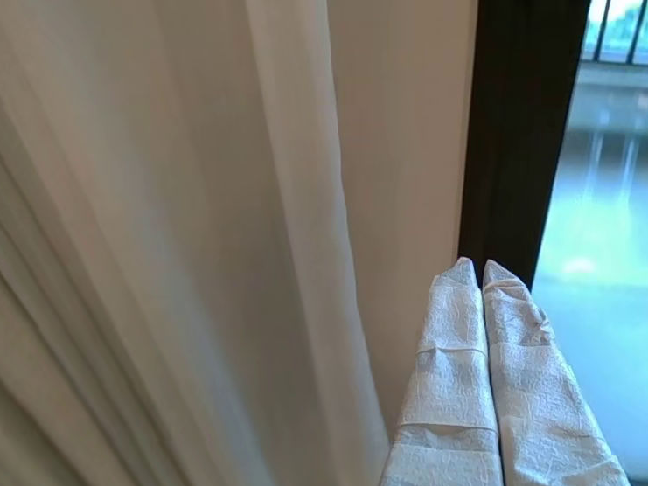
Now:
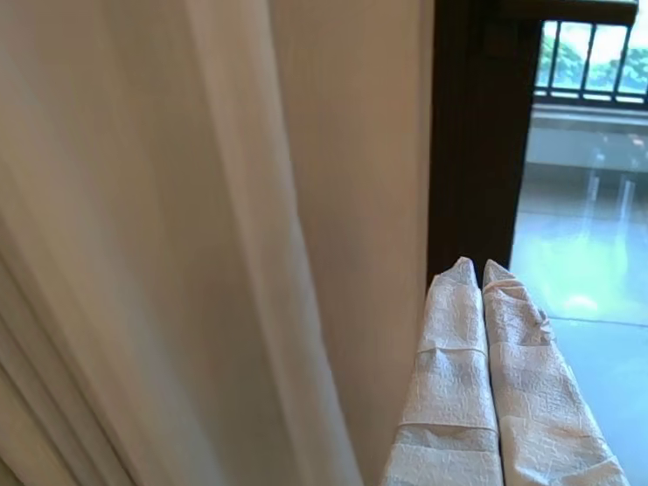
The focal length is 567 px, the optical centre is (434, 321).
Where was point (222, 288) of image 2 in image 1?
[253, 255]
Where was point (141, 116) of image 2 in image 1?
[176, 79]
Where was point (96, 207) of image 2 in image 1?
[133, 172]
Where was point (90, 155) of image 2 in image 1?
[127, 119]
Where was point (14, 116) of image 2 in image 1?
[55, 79]
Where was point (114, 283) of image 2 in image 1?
[151, 250]
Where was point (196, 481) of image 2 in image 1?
[228, 446]
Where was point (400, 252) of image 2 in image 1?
[430, 218]
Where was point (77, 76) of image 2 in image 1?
[115, 37]
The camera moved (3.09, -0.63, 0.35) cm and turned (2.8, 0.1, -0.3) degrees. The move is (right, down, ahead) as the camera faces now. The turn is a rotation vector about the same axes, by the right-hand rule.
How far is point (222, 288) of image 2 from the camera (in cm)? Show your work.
Match in image 1: (253, 255)
Lens distortion: small
Corrected for the turn = (253, 255) rotated by (-2.8, -0.1, 0.3) degrees = (253, 282)
Shift in x = 253 − 222 = 31 px
Pixels from centre = 253 − 434 = -181 px
Depth = (focal length × move right − pixels from centre × move ahead) ÷ shift = (567 × 3.09 − (-181) × 0.35) ÷ 31 = (1752.03 − (-63.35)) ÷ 31 = 1815.38 ÷ 31 = 58.6 cm
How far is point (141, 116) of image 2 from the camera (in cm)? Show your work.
Match in image 1: (176, 79)
Lens distortion: small
Corrected for the turn = (176, 79) rotated by (-2.8, -0.1, 0.3) degrees = (181, 110)
Shift in x = 181 − 141 = 40 px
Pixels from centre = 181 − 434 = -253 px
Depth = (focal length × move right − pixels from centre × move ahead) ÷ shift = (567 × 3.09 − (-253) × 0.35) ÷ 40 = (1752.03 − (-88.55)) ÷ 40 = 1840.58 ÷ 40 = 46.0 cm
